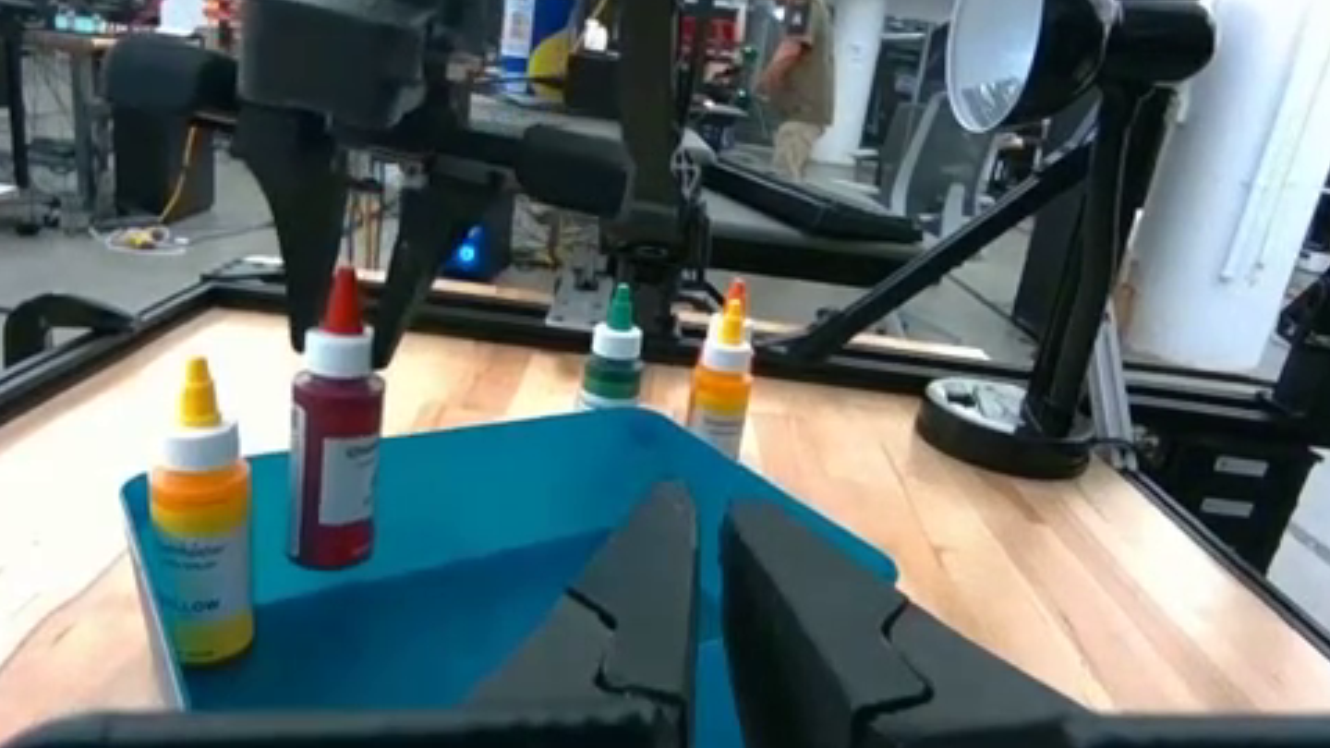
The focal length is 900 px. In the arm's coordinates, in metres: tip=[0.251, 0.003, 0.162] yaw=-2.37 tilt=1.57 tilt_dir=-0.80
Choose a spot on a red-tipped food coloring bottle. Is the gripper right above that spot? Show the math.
Red-tipped food coloring bottle: at (333, 450)
Where the gripper would land: below the picture
Gap right in the picture ≈ -0.118 m
Gap up in the picture ≈ 0.229 m
Picture right, in the arm's axes = (cos(yaw), sin(yaw)) = (cos(-2.37), sin(-2.37)) = (-0.717, -0.697)
Picture up, in the arm's axes = (-sin(yaw), cos(yaw)) = (0.697, -0.717)
Move = gap right × picture right + gap up × picture up = -0.118 × (-0.717, -0.697) + 0.229 × (0.697, -0.717) = (0.244, -0.082) m
New position = tip + move = (0.251, 0.003) + (0.244, -0.082) = (0.495, -0.079) m
Distance to move = √(0.244² + (-0.082)²) = 0.257 m
Lined up (within 0.02 m)? 0.257 ≥ 0.02, so no
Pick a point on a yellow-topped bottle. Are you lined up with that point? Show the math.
Yellow-topped bottle: at (198, 536)
Where the gripper would land: below the picture
Gap right in the picture ≈ -0.164 m
Gap up in the picture ≈ 0.207 m
Picture right, in the arm's axes = (cos(yaw), sin(yaw)) = (cos(-2.37), sin(-2.37)) = (-0.717, -0.697)
Picture up, in the arm's axes = (-sin(yaw), cos(yaw)) = (0.697, -0.717)
Move = gap right × picture right + gap up × picture up = -0.164 × (-0.717, -0.697) + 0.207 × (0.697, -0.717) = (0.262, -0.034) m
New position = tip + move = (0.251, 0.003) + (0.262, -0.034) = (0.513, -0.031) m
Distance to move = √(0.262² + (-0.034)²) = 0.264 m
Lined up (within 0.02 m)? 0.264 ≥ 0.02, so no
